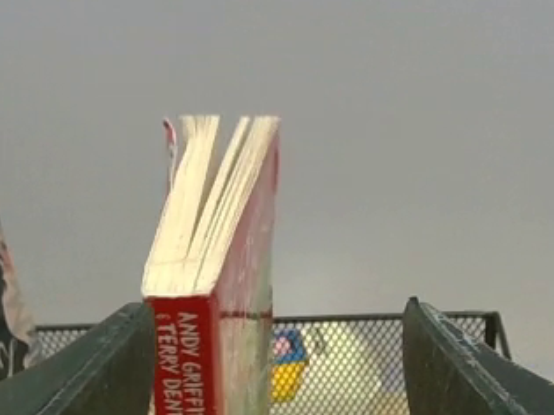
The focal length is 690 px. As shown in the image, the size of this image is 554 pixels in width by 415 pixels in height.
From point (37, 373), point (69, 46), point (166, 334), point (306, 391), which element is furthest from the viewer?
point (69, 46)

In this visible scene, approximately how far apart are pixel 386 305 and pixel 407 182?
0.396ft

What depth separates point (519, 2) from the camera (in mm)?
513

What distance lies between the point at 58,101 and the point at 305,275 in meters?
0.252

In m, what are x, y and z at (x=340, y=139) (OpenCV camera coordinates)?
(0.051, -0.054, 0.559)

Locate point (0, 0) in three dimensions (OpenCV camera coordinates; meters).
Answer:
(-0.204, -0.152, 0.516)

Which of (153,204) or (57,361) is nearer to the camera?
(57,361)

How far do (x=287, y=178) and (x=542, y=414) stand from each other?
1.617 feet

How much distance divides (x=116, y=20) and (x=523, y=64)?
0.310 metres

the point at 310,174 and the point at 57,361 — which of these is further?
the point at 310,174

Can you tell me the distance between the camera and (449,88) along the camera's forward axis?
541 mm

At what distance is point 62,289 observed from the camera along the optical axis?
2.040ft

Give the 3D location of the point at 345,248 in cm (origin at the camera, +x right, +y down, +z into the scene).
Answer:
(6.0, 3.6, 60.2)

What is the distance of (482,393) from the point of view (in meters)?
0.092

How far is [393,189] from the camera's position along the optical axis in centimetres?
57.7

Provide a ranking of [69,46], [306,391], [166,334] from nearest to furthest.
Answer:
[166,334] < [306,391] < [69,46]

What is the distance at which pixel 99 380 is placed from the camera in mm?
105

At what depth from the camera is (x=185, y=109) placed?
1.803 ft

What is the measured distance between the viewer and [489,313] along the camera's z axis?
1.122 ft

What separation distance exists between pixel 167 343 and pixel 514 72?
1.453 feet

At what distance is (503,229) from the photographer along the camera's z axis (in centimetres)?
59.2

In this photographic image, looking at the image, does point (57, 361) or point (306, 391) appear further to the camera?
point (306, 391)

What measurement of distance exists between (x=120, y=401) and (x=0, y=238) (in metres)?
0.226
